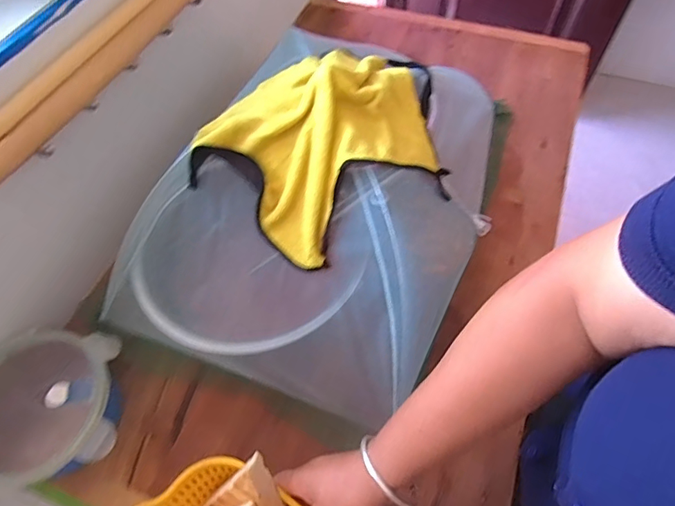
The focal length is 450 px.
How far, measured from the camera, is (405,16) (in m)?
0.954

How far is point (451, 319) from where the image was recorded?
1.931 feet

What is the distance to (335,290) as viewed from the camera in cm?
47.8

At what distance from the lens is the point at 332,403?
1.615ft

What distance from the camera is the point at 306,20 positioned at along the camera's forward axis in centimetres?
101.4

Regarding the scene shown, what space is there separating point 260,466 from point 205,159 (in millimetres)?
312

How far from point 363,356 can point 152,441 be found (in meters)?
0.274

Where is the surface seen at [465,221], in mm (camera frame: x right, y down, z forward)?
(178, -44, 624)

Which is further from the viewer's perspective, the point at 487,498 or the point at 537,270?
the point at 487,498

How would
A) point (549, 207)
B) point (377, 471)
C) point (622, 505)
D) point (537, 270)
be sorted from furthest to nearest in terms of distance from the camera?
1. point (549, 207)
2. point (377, 471)
3. point (537, 270)
4. point (622, 505)

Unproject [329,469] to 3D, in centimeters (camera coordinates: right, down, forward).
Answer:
(-0.7, 18.1, 37.7)

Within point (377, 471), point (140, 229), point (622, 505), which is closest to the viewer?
point (622, 505)

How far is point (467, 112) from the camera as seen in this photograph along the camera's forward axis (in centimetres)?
66.3

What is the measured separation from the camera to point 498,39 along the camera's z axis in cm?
91.2

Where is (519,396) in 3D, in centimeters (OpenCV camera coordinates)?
(12.9, 10.1, 31.9)

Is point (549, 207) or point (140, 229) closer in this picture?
point (140, 229)

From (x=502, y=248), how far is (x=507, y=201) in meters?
0.097

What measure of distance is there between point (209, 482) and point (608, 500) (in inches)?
14.09

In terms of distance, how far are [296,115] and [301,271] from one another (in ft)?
0.561

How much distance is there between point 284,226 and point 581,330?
0.302 meters

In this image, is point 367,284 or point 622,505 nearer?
point 622,505

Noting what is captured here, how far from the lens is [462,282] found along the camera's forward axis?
0.617m

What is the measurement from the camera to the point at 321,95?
0.487m
